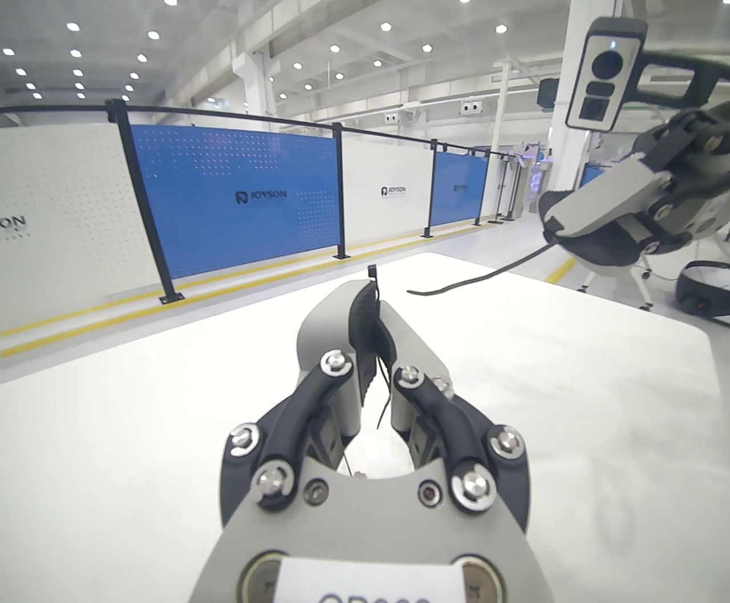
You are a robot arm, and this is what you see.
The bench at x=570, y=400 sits 28.5 centimeters from the camera.
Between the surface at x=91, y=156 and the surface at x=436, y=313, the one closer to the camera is the surface at x=436, y=313.
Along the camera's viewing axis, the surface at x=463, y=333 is 40.6 centimeters out.
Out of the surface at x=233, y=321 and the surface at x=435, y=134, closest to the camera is the surface at x=233, y=321.
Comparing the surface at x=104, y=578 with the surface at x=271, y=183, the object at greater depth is the surface at x=271, y=183.
